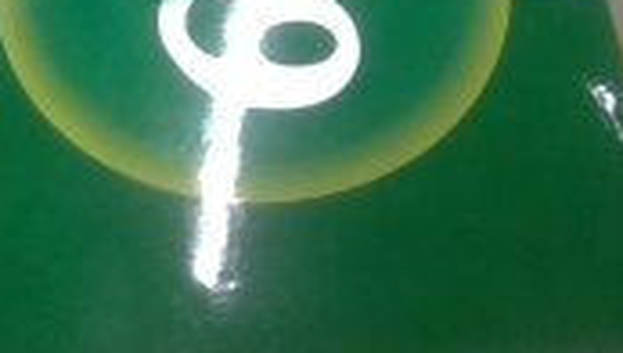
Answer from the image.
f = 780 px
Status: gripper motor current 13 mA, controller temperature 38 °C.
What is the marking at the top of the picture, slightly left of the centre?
A white looped shape
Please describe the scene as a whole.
A shiny green surface fills nearly the entire view, printed with the lower part of a circle that has a yellowish border and a white looped figure inside it. A bright streak of reflected light runs downward from the white figure, and a smaller reflection appears near the right edge. The image is somewhat blurry.
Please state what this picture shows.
The picture shows a close-up of a glossy green printed surface with part of a yellow-edged circle and a white looped design.
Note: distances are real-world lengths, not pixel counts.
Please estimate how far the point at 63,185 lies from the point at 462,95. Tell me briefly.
Roughly 0.035 metres.
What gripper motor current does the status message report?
13 mA
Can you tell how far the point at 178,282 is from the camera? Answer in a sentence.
I'd estimate 0.062 metres.
